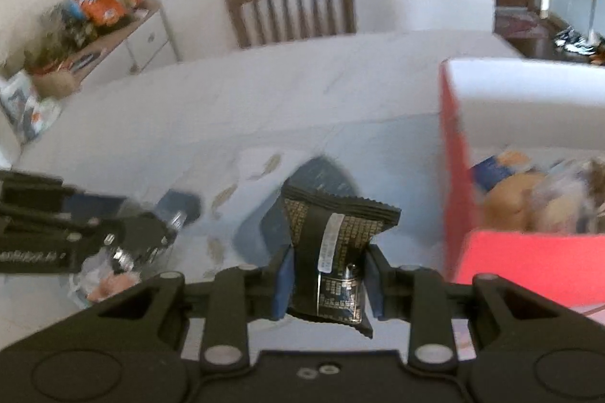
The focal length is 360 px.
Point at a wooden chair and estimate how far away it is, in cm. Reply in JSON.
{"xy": [292, 6], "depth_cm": 122.0}
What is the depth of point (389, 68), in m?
0.553
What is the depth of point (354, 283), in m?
0.133
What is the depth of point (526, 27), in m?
2.400
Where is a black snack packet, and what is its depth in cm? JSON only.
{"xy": [333, 248], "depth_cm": 13.6}
